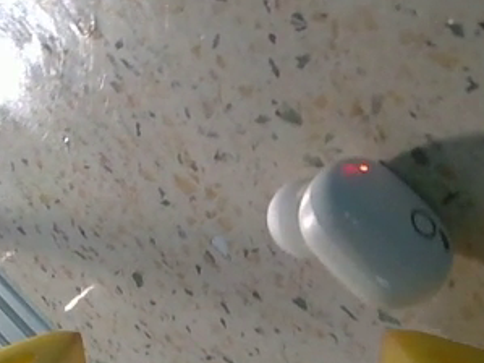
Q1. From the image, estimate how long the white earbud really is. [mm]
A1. 25 mm

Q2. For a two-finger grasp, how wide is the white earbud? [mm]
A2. 15 mm

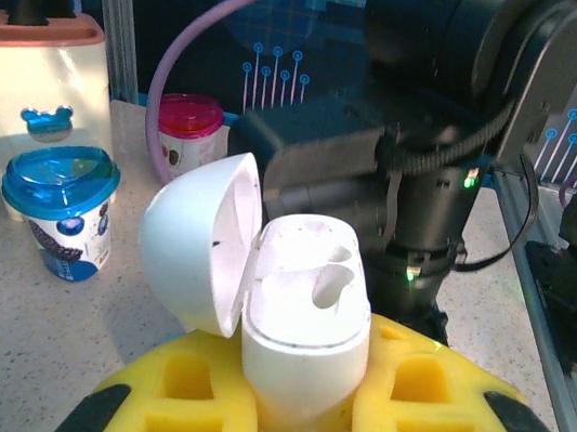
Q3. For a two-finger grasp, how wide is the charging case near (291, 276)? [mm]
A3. 44 mm

